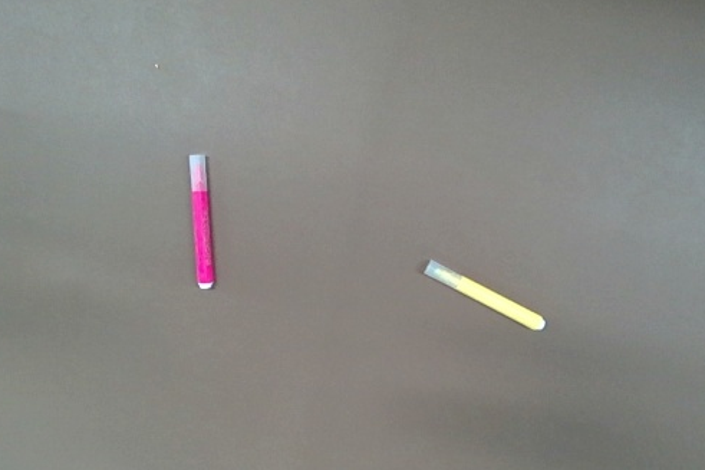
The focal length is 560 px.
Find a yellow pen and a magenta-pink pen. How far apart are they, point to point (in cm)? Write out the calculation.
Yellow pen: at (486, 298), depth ≈ 55.6 cm
Magenta-pink pen: at (200, 223), depth ≈ 55.1 cm
Offset in the image plane ≈ 29.4 cm
Depth offset = 55.6 − 55.1 = 0.5 cm
Straight-line distance = √(offset in the image plane² + depth offset²) = √(29.4² + 0.5²) = 29.4 cm
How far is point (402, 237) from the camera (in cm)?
55.3
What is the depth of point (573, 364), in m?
0.572
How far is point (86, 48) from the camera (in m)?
0.529
